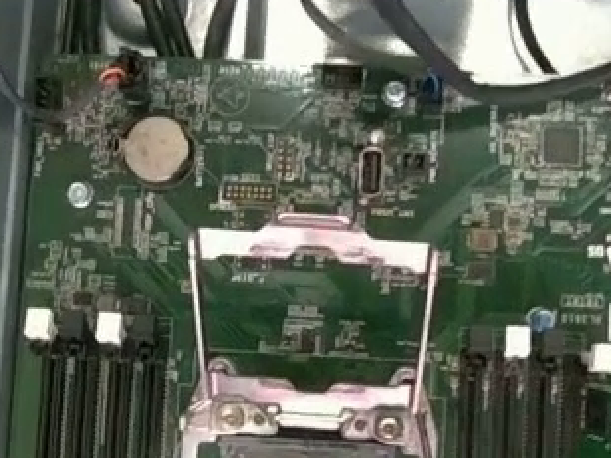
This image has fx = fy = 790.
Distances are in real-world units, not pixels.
est. distance point (560, 195) to point (358, 42) ... 81 millimetres
est. distance point (429, 108) to point (342, 316) ... 69 millimetres
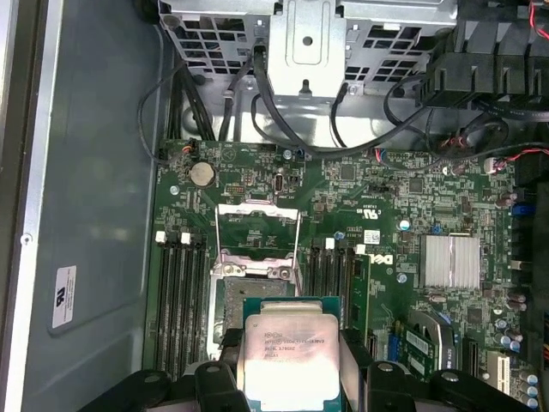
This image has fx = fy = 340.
est. distance point (27, 192) to point (293, 148) ... 195 millimetres
est. distance point (405, 190) to point (123, 262) ... 230 millimetres
